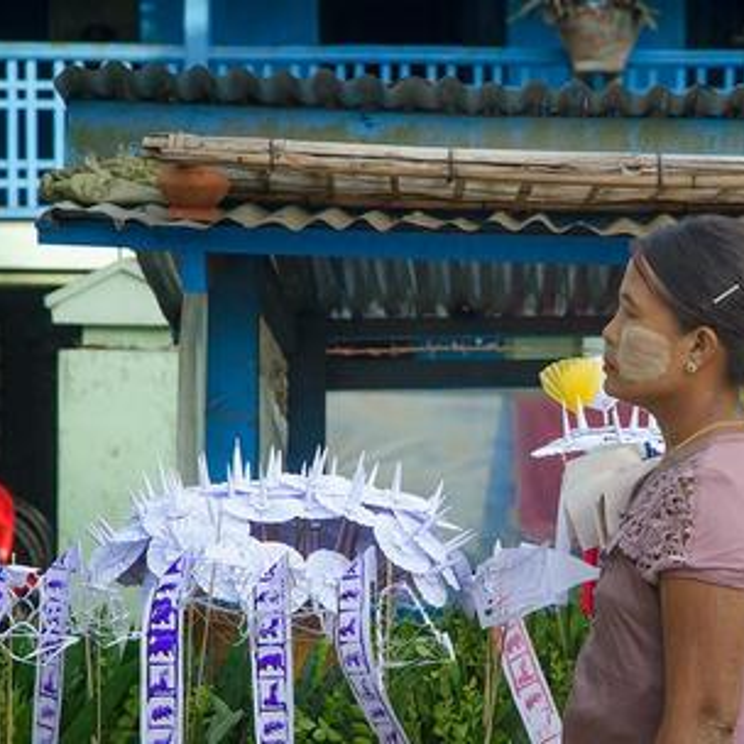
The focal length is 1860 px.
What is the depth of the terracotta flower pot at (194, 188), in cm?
536.7
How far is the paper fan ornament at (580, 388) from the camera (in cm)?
400.4
